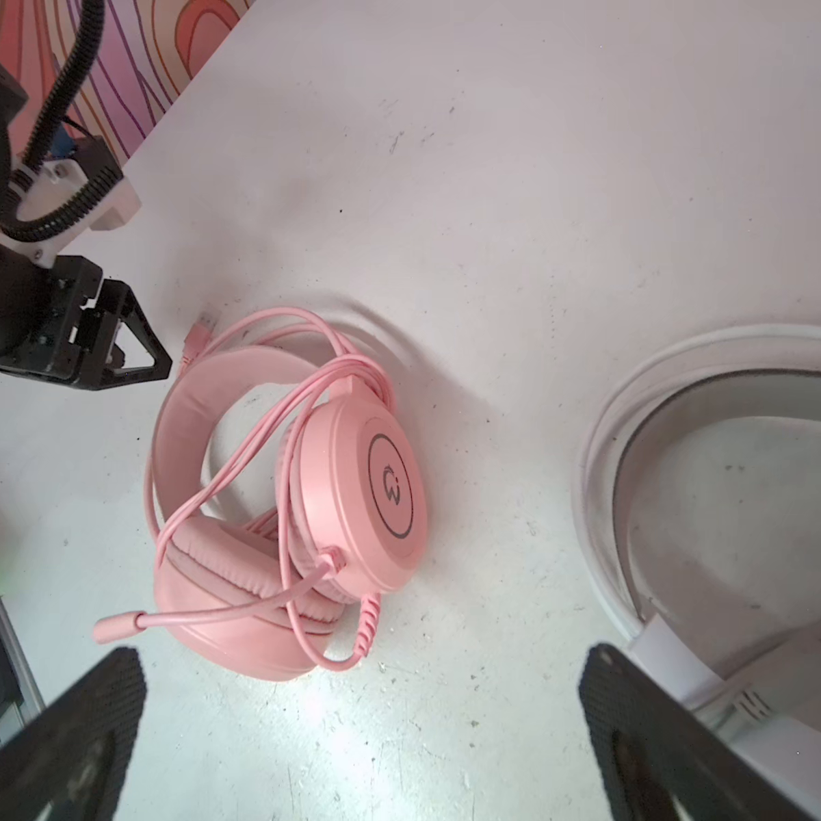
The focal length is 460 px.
How far forward of the tool tip is the pink headset located at column 358, row 525, along the tool axis?
(A) 62 mm
(B) 39 mm
(C) 25 mm
(D) 98 mm
=> (D) 98 mm
does the gripper's pointing line pass within 30 mm of the pink headset located at column 358, row 525
(A) No
(B) Yes
=> (A) No
